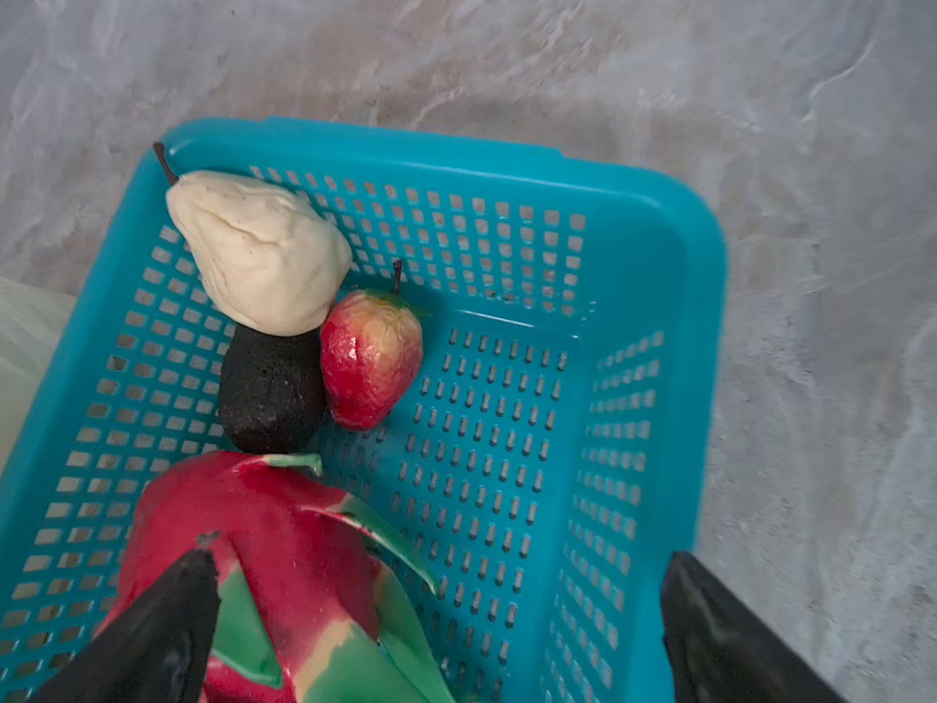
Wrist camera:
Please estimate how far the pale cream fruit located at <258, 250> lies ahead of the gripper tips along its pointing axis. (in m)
About 0.137 meters, forward only.
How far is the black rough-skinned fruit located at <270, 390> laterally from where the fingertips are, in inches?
3.5 inches to the left to line up with the black rough-skinned fruit located at <270, 390>.
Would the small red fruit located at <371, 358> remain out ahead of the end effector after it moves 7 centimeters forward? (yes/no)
Yes.
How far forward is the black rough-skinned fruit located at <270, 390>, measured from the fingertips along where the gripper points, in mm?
133 millimeters ahead.
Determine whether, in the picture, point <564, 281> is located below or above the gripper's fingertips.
In the picture, point <564, 281> is above the gripper's fingertips.
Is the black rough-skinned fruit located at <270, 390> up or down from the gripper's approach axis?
For pointing at the black rough-skinned fruit located at <270, 390>, the required vertical shift in the gripper's frame is down.
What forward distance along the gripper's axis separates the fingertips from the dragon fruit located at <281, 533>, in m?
Looks like 0.069 meters.
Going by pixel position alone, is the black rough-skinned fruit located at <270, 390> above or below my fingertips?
The black rough-skinned fruit located at <270, 390> appears above the fingertips in the picture.
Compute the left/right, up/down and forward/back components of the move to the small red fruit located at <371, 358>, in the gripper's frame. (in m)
Measured from the fingertips in the gripper's own frame, the small red fruit located at <371, 358> lies 0.039 meters to the left, 0.048 meters down and 0.138 meters forward.
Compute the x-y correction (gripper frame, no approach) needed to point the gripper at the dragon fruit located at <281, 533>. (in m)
The sideways and vertical offset from the gripper's axis to the dragon fruit located at <281, 533> is 0.066 meters to the left and 0.079 meters down.
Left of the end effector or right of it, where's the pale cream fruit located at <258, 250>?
Pretty sure it's left.
